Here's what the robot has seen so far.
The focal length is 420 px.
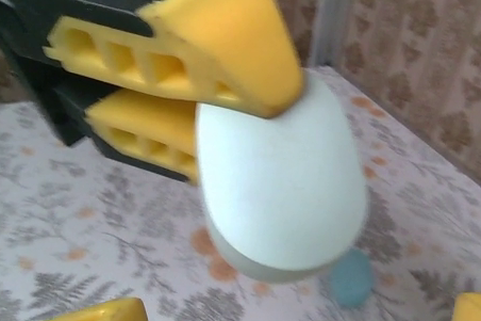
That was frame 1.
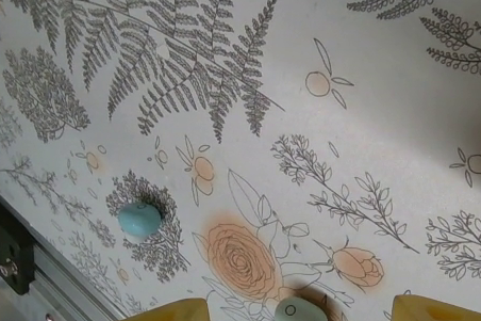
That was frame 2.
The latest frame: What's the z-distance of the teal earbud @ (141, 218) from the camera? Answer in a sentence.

Its depth is about 19.2 cm.

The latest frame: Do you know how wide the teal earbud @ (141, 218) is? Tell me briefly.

About 2.0 cm.

